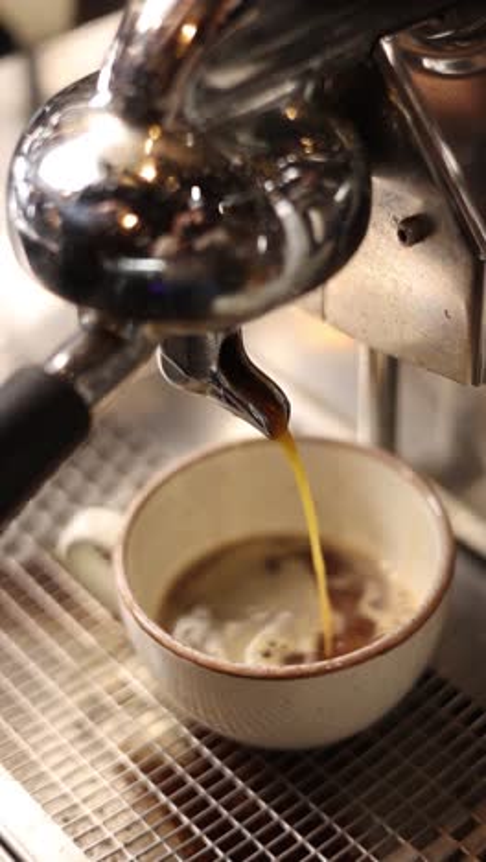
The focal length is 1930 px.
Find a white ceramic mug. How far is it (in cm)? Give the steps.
Location: (260, 511)
Opposite edges: (65, 559), (448, 584)
Span in the image = sqrt((448 - 65)^2 + (584 - 559)^2) = 384 px
Actual span: about 10.9 cm
Depth = focal length * actual span / span in the image = 1930 * 10.9 / 384 = 54.8 cm
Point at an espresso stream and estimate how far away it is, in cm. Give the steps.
Location: (313, 538)
Opposite edges: (288, 430), (330, 656)
Span in the image = sqrt((330 - 288)^2 + (656 - 430)^2) = 230 px
Actual span: about 6.1 cm
Depth = focal length * actual span / span in the image = 1930 * 6.1 / 230 = 51.2 cm
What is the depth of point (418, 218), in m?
0.454
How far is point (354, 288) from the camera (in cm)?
48.6
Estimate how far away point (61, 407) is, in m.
0.407
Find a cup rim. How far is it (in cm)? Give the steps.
Location: (310, 667)
Opposite edges: (118, 582), (453, 560)
Span in the image = sqrt((453 - 118)^2 + (582 - 560)^2) = 336 px
Actual span: about 8.5 cm
Depth = focal length * actual span / span in the image = 1930 * 8.5 / 336 = 48.8 cm
